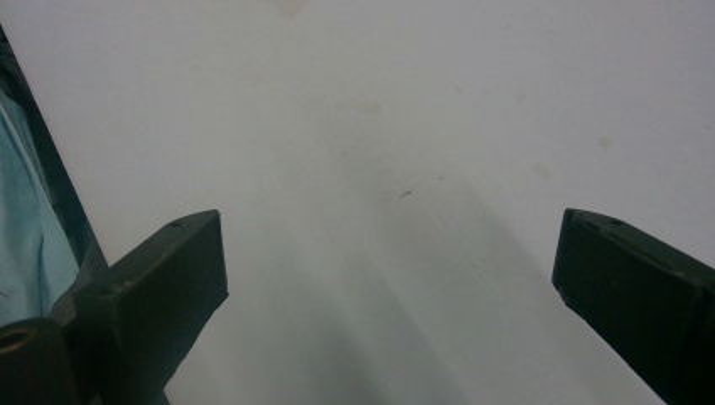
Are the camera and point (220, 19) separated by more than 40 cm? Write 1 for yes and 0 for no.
0
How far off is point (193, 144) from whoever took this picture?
17.7 cm
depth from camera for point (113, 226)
15.9 cm
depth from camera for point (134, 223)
16.0 cm
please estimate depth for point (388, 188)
17.6 cm
